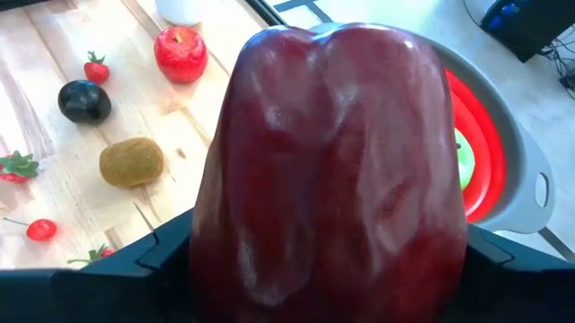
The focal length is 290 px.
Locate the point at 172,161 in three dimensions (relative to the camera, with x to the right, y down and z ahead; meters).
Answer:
(-0.157, 0.003, 0.405)

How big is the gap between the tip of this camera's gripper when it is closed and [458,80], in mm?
260

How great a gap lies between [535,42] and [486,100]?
2.526 meters

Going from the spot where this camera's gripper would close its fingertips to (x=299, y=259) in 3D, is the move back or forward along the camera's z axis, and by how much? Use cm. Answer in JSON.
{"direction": "back", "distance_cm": 5.0}

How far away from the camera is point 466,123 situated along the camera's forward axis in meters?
0.285

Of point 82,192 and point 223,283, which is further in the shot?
point 82,192

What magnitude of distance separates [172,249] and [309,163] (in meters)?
0.036

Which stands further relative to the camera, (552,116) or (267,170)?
(552,116)

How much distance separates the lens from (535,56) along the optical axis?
7.447 feet

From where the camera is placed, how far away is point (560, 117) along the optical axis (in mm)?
2003

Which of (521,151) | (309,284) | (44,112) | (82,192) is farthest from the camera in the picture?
(44,112)

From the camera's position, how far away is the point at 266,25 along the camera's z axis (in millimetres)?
568

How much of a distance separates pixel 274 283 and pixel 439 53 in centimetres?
30.4

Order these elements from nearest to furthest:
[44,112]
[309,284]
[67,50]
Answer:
[309,284] → [44,112] → [67,50]

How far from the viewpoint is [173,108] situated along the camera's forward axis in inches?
17.44

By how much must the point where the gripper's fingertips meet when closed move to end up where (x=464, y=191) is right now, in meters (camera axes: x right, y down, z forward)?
(0.138, 0.008, 0.132)

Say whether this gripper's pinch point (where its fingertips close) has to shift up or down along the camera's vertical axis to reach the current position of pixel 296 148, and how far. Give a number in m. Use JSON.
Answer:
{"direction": "up", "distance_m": 0.021}

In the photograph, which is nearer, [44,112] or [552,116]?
[44,112]

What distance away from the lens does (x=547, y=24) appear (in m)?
1.979

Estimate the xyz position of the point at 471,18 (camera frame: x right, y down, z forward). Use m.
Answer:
(1.503, -1.139, 2.343)

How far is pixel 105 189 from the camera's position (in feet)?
1.212

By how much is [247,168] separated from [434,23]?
2.651 m

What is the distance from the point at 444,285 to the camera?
6.4cm

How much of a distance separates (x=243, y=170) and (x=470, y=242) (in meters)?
0.055

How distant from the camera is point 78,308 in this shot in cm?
3.9

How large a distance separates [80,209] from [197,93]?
0.227 m

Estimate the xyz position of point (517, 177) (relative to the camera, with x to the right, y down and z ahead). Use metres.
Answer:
(0.188, 0.015, 0.235)
